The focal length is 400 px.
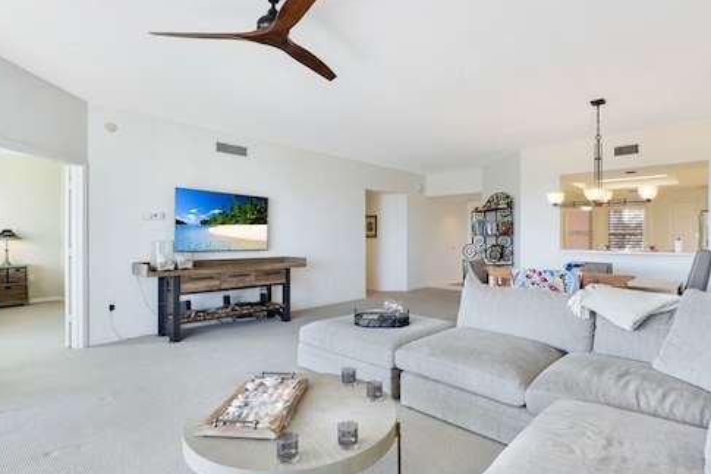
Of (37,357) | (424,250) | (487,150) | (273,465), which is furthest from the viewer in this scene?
(424,250)

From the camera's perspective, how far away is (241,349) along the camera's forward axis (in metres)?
4.11

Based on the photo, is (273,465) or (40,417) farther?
(40,417)

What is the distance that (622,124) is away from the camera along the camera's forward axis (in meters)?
5.01

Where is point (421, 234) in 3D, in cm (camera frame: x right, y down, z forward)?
(146, -6, 880)

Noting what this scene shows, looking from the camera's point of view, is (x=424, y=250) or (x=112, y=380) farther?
(x=424, y=250)

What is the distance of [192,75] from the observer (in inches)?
142

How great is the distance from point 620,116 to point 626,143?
957mm

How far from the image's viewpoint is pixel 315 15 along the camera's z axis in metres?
2.61

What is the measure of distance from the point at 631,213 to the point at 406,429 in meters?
9.65

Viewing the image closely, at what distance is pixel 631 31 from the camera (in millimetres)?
2734

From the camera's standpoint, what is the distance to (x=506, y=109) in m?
4.45

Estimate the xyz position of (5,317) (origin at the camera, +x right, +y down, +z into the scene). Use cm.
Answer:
(-491, 113, 571)

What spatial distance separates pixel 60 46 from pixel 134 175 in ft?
5.95

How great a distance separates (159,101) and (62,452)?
3.39m

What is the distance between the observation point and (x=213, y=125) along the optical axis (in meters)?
5.22

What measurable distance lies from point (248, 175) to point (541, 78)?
392 cm

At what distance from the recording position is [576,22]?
2.64m

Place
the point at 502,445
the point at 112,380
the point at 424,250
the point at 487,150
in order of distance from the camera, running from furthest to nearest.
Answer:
the point at 424,250
the point at 487,150
the point at 112,380
the point at 502,445

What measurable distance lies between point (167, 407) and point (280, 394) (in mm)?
1361

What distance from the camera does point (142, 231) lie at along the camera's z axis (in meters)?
4.78

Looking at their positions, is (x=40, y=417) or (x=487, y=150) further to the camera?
(x=487, y=150)

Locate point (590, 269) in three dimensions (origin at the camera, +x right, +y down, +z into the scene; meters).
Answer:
(3.07, 0.42, 5.18)
